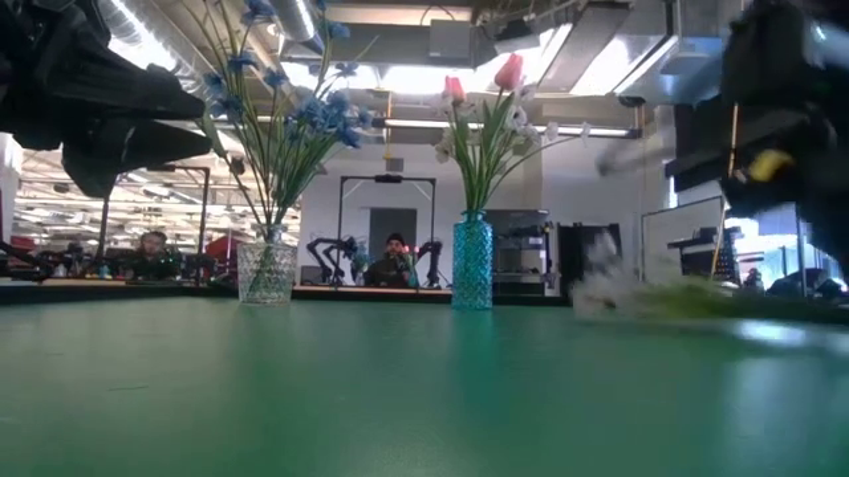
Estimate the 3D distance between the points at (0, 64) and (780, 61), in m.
0.445
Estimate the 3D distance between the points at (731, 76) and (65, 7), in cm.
45.8
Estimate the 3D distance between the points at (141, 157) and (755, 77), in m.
0.430
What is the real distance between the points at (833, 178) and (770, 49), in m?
0.099
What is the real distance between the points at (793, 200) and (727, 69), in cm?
12.7
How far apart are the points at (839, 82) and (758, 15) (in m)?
0.071
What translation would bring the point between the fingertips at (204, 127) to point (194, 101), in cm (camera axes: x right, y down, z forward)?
0.4, -1.1, -2.2
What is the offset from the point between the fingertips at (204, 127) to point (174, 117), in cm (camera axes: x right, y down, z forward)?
-0.6, 0.0, -2.6
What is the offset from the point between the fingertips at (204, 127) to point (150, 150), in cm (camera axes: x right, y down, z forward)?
-4.1, 1.4, 0.5
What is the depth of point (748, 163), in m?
0.330
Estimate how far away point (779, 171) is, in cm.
31.7
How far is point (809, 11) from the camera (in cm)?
31.1
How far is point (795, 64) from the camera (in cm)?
28.5
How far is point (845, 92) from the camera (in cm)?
31.2
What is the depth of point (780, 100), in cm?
31.6
